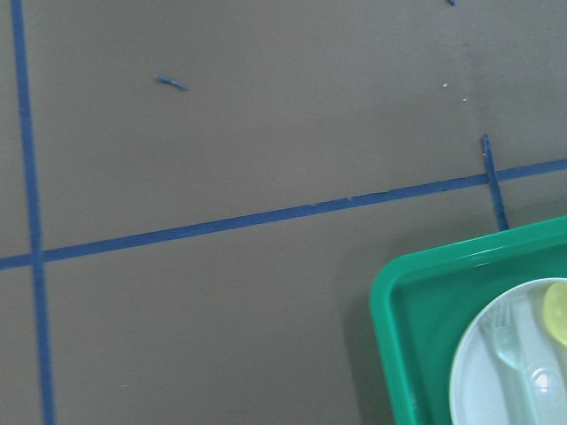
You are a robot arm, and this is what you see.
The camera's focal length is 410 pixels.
What distance separates the surface at x=406, y=215 from the camera? Give it in cm. Just the number. Answer: 36.5
The surface at x=516, y=132 is how far from the camera? Give it in cm. Just the number. Answer: 38.1
The surface at x=190, y=390 and the surface at x=516, y=132: distance? Give it in cm. Just the number. Answer: 36.9
How far apart, point to point, are the surface at x=201, y=123 and the surface at x=406, y=215? Give it in cm. Just the number. Answer: 20.0
how far apart the surface at x=211, y=397 and the surface at x=35, y=44
Give it in cm. Just the number. Answer: 34.8
Depth of the surface at x=201, y=123 from the viewer? Give it in cm. Just the number. Answer: 37.0
What depth would a depth sensor at the camera report for the surface at x=229, y=129? Give it in cm. Just the number. Answer: 37.0
